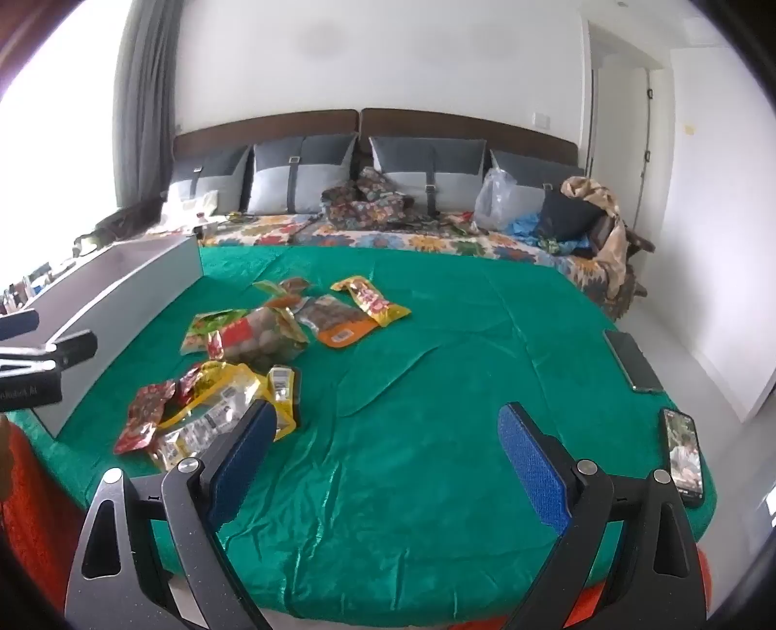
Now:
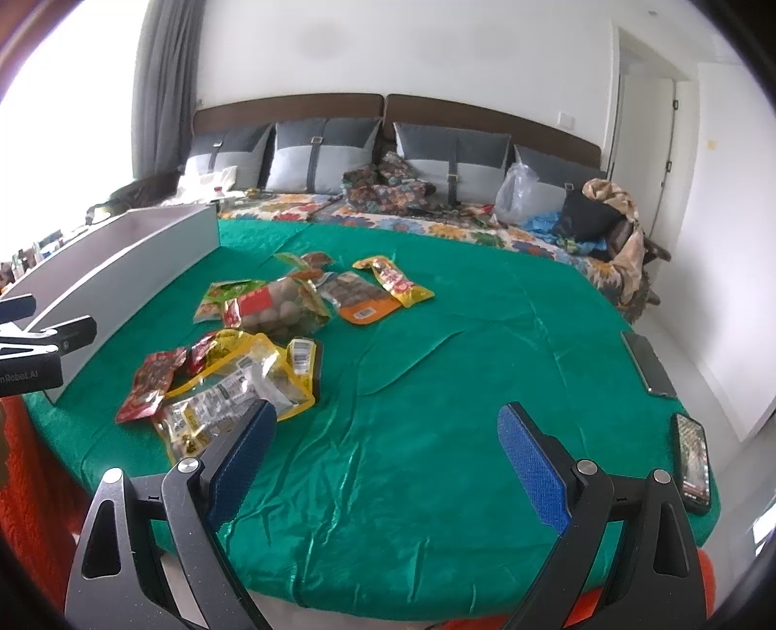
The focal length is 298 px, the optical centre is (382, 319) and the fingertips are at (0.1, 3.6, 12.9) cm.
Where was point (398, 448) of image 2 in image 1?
[377, 465]
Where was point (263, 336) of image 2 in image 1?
[244, 366]
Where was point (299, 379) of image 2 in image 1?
[280, 405]
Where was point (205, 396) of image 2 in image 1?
[194, 426]
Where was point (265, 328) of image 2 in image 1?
[246, 357]
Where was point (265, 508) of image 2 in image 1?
[254, 527]
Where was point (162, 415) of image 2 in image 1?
[156, 446]
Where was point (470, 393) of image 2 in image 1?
[448, 406]
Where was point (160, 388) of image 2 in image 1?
[153, 420]
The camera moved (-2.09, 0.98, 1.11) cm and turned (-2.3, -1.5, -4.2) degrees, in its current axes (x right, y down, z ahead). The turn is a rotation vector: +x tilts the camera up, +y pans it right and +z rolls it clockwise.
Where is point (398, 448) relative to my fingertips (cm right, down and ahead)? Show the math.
In image 1: (377, 465)
Lens distortion: too large to triangulate
Depth ≈ 23.3 cm
Right of the camera ≈ 1.3 cm
Down from the camera ≈ 10.8 cm
From the fingertips = (right, down, depth) − fingertips = (1.3, 10.8, 23.3) − (0.1, 3.6, 12.9) = (1.2, 7.2, 10.4) cm
If I closed now, would that point be between the fingertips? no
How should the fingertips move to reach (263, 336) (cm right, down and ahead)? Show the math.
In image 1: (244, 366)
Lens distortion: too large to triangulate
Depth ≈ 28.4 cm
Right of the camera ≈ -12.1 cm
Down from the camera ≈ 1.7 cm
From the fingertips = (right, down, depth) − fingertips = (-12.1, 1.7, 28.4) − (0.1, 3.6, 12.9) = (-12.2, -1.9, 15.5) cm
If I closed now, would that point be between the fingertips? no
